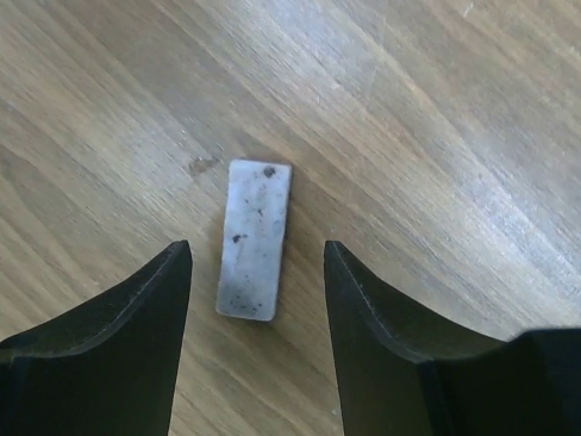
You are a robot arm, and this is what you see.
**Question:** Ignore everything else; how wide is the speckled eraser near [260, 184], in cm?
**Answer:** 2.0 cm

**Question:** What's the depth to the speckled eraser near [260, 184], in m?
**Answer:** 0.155 m

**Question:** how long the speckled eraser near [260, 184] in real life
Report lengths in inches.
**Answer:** 2.1 in

